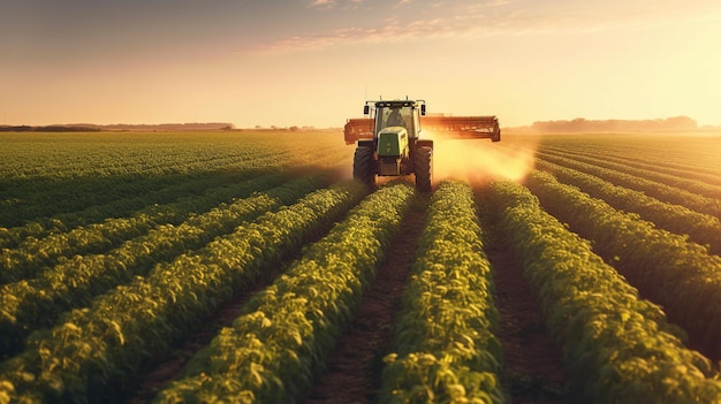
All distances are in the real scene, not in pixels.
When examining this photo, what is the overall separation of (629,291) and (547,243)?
3.53m

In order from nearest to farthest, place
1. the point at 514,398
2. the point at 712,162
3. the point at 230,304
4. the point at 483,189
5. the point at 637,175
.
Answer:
the point at 514,398 < the point at 230,304 < the point at 483,189 < the point at 637,175 < the point at 712,162

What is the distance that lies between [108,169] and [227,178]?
314 inches

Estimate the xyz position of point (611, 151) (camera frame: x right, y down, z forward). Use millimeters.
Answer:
(25676, -5194, 67062)

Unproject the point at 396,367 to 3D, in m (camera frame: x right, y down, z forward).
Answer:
(0.40, 1.84, 7.26)

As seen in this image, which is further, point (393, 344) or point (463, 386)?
point (393, 344)

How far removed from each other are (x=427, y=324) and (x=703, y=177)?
32822mm

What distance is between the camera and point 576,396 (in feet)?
27.6

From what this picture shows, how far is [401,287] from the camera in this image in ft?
45.0

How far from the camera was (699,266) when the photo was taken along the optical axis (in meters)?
11.8

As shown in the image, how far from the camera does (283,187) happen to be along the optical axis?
27969 millimetres

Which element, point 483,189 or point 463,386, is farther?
point 483,189

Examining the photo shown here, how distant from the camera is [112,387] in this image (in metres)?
8.46

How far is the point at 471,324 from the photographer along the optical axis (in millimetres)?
8984

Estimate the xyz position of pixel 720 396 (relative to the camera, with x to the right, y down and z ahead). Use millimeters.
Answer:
(3487, 1886, 6340)

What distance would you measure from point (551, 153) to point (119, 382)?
56.7 m

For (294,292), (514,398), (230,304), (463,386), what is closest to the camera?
(463,386)

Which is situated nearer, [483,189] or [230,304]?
[230,304]

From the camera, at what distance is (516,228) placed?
17312 millimetres

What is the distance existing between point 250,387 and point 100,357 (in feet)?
8.32

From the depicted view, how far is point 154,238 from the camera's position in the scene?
599 inches

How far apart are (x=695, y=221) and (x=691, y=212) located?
1.43 meters

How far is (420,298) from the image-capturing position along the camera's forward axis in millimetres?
9547
